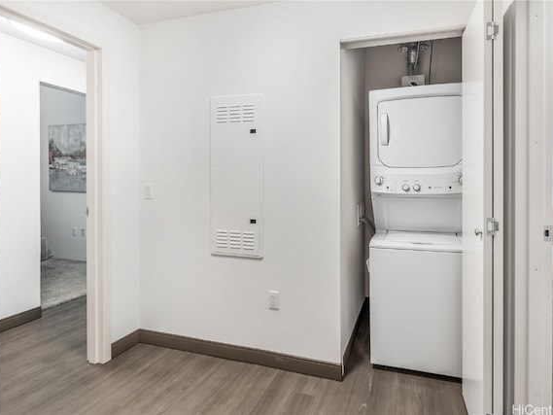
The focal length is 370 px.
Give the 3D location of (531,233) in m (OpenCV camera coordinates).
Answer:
(1.08, 0.11, 1.57)

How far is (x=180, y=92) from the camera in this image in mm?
2692

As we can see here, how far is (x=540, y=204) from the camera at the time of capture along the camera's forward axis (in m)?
1.55

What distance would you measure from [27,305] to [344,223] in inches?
111

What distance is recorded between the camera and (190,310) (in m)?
2.73

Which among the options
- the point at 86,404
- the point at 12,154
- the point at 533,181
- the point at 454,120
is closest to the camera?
the point at 533,181

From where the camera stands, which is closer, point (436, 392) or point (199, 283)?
point (436, 392)

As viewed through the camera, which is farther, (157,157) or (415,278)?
(157,157)

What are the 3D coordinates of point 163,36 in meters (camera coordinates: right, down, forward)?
(-0.82, -1.24, 2.72)

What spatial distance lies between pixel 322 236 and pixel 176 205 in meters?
1.11

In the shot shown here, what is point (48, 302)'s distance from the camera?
3699mm

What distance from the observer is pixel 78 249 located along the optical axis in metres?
5.36

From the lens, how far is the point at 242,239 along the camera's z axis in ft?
8.37

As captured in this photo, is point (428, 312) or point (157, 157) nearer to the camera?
point (428, 312)

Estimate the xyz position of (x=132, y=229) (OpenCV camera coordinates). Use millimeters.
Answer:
(-1066, 166, 2784)

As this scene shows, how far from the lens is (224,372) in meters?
2.42

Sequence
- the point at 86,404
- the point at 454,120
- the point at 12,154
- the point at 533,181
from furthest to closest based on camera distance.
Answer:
1. the point at 12,154
2. the point at 454,120
3. the point at 86,404
4. the point at 533,181

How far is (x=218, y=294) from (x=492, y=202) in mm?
1822

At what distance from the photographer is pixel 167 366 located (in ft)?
8.19

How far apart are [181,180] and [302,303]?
1225 millimetres

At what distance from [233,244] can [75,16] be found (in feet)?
5.66

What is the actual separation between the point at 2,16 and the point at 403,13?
2.15m

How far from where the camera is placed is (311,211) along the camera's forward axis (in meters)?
2.37
